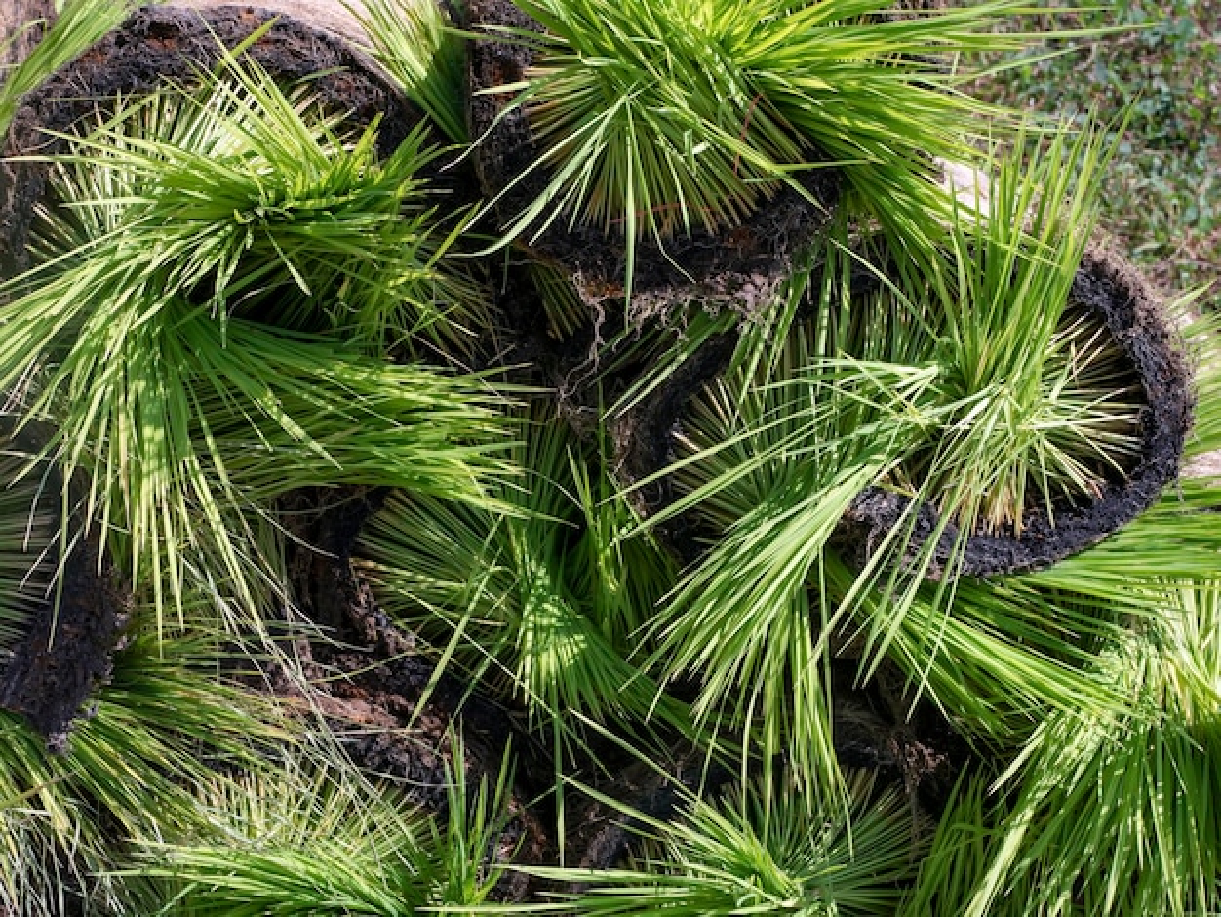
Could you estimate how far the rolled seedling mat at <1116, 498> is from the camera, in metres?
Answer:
Maybe 1.031 metres.
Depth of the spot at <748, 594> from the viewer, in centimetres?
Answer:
That's 101.5 centimetres.
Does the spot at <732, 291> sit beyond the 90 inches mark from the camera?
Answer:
No
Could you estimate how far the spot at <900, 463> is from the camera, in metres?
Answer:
Its depth is about 1.026 metres.
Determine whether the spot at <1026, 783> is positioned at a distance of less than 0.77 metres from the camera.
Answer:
No
